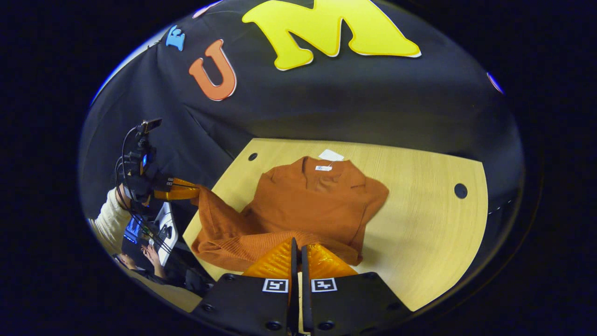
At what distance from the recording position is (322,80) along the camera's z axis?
0.993 ft

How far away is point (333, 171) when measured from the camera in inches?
18.56

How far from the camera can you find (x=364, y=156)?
47.3cm

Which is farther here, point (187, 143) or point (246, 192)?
point (187, 143)

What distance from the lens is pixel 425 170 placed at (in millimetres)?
340

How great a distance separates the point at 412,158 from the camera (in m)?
0.386

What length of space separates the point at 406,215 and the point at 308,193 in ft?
0.947

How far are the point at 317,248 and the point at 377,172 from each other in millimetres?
382

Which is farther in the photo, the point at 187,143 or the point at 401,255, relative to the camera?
the point at 187,143

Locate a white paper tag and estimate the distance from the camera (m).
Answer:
[330, 155], 0.530 m

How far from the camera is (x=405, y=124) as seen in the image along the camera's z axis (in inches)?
12.65

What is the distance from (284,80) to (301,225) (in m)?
0.449

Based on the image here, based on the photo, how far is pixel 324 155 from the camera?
0.542 metres

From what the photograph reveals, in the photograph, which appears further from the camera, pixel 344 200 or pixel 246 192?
pixel 246 192

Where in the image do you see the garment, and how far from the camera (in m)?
(308, 200), 0.421 m

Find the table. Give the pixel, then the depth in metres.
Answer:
(419, 224), 0.255 metres

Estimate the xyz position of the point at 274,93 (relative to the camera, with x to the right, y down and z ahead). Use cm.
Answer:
(-7.6, -27.5, 40.3)

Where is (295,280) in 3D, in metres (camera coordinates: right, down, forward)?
(-0.002, 0.074, 0.067)

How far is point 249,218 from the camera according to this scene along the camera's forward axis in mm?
454

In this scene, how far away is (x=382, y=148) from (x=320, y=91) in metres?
0.304
